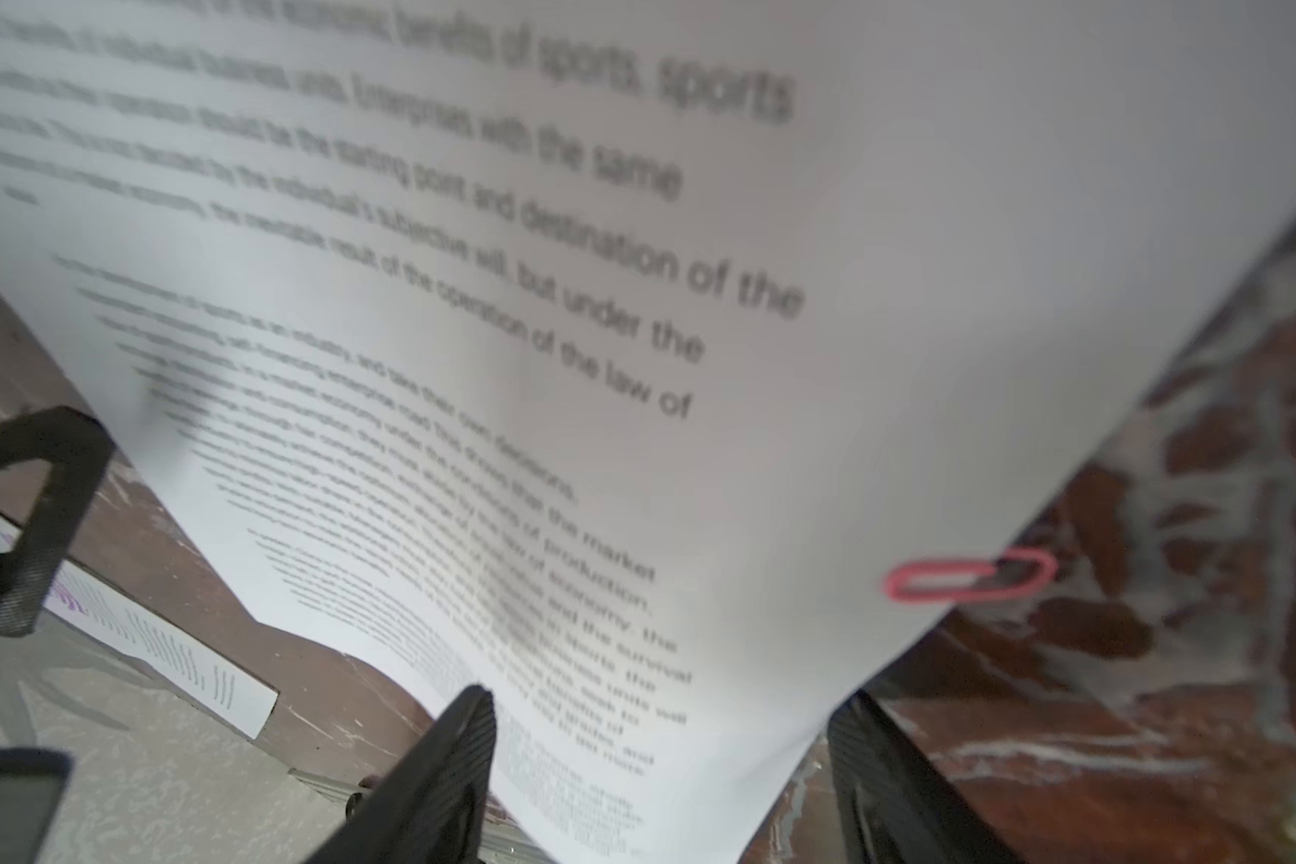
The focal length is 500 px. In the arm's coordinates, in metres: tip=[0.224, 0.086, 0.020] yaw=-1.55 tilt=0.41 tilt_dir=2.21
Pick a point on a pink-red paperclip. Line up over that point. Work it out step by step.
Pink-red paperclip: pixel (971, 576)
Spot straight below the gripper: (684, 638)
Offset right in the image ≈ 0.039 m
Offset up in the image ≈ 0.043 m
Image right, in the arm's axes = (cos(yaw), sin(yaw)) = (cos(-1.55), sin(-1.55)) = (0.021, -1.000)
Image up, in the arm's axes = (-sin(yaw), cos(yaw)) = (1.000, 0.021)
Move = offset right × image right + offset up × image up = 0.039 × (0.021, -1.000) + 0.043 × (1.000, 0.021) = (0.044, -0.038) m
Goal = tip + move = (0.224, 0.086) + (0.044, -0.038) = (0.268, 0.048) m
Distance to move = √(0.044² + (-0.038)²) = 0.058 m
Lined up before the move (within 0.02 m)? 0.058 ≥ 0.02, so no
